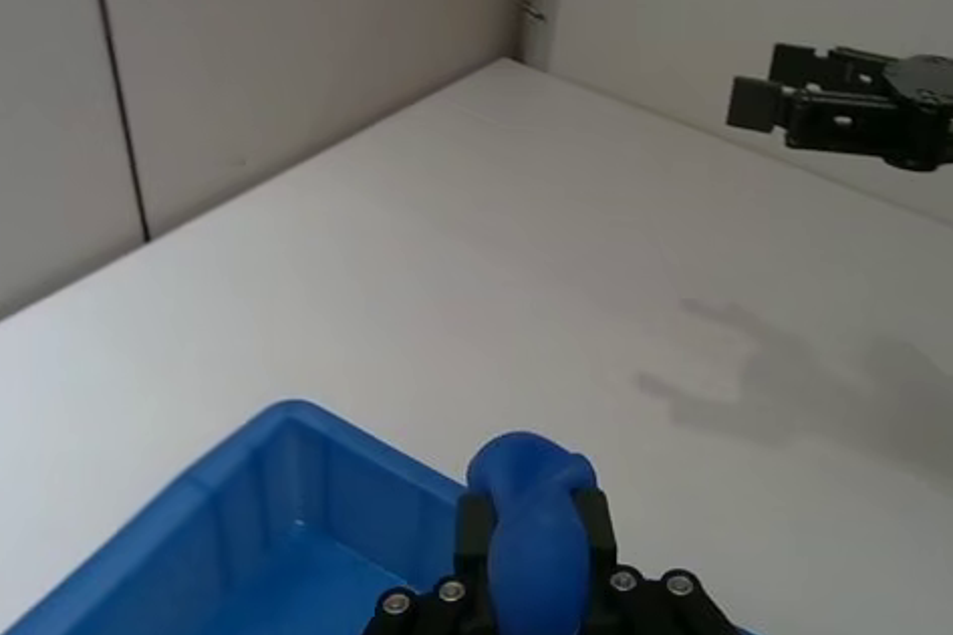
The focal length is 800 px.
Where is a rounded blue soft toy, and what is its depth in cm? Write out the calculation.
Location: (536, 563)
Opposite edges: (488, 563), (586, 543)
Size in pixels = √((586 - 488)² + (563 - 543)²) = 100 px
Physical size ≈ 2.0 cm
Distance from the camera = focal length × physical size / size in pixels = 800 × 2.0 / 100 = 16.0 cm
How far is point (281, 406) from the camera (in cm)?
31.5
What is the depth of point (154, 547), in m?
0.263
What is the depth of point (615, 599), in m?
0.152
